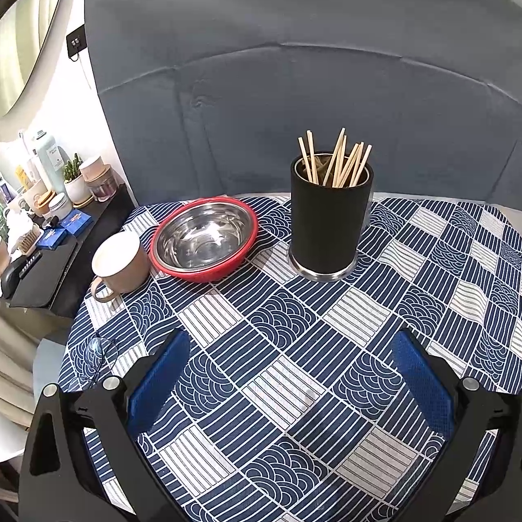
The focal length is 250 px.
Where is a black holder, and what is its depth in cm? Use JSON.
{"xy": [327, 216], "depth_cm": 30.4}
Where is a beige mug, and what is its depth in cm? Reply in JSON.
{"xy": [119, 264], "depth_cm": 32.8}
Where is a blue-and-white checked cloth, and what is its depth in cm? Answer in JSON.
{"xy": [289, 418], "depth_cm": 25.3}
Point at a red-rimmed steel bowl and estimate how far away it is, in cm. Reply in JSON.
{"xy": [205, 238], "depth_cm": 42.6}
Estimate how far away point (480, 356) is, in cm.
28.0
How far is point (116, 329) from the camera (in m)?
0.322
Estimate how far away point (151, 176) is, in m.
0.486
